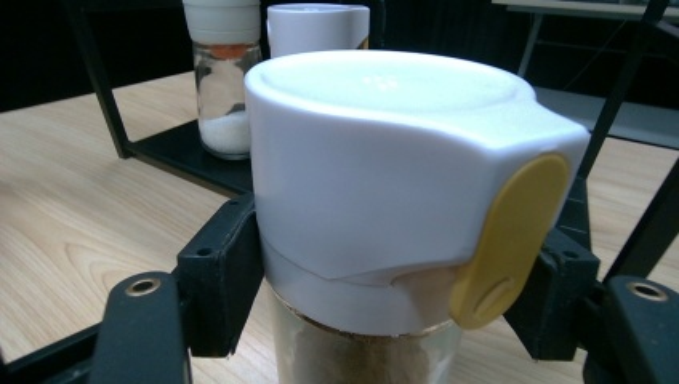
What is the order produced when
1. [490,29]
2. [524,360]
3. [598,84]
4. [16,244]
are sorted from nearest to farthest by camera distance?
[524,360] < [16,244] < [598,84] < [490,29]

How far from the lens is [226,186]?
278mm

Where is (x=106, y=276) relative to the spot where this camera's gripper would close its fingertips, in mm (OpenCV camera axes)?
(-149, 44, 95)

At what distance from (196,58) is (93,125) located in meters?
0.215

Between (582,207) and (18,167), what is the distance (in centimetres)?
48.6

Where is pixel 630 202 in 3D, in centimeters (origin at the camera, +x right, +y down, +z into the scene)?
(25.5, 0.9, 30.2)

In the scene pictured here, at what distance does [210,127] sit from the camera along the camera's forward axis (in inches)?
11.84

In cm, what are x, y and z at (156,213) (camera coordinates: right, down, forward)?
(-13.8, 1.7, 26.2)

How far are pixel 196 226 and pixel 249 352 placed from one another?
0.376 ft

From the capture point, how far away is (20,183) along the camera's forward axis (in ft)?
0.963

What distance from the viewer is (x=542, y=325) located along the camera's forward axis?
0.070 metres

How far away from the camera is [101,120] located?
0.418m

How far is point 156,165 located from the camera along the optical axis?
0.327 metres

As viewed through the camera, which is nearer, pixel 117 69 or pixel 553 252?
pixel 553 252

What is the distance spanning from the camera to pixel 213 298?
67 millimetres

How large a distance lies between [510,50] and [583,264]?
6.555 ft

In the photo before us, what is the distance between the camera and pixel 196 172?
11.42 inches

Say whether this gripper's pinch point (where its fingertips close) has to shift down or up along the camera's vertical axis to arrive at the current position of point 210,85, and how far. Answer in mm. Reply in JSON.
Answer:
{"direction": "up", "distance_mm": 93}

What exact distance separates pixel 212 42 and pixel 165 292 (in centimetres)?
24.8

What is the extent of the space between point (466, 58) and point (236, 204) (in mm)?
2049

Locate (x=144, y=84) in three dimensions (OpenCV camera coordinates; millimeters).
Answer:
(-315, -175, 562)

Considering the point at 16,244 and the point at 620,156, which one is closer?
the point at 16,244

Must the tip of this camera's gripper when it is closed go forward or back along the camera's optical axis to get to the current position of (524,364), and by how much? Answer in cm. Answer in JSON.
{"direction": "forward", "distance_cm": 5.6}

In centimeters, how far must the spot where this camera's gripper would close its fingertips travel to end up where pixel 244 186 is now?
18.5

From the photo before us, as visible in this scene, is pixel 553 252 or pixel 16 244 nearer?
pixel 553 252

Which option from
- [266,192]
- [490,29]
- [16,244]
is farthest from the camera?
[490,29]

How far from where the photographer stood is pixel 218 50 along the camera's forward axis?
0.875 feet
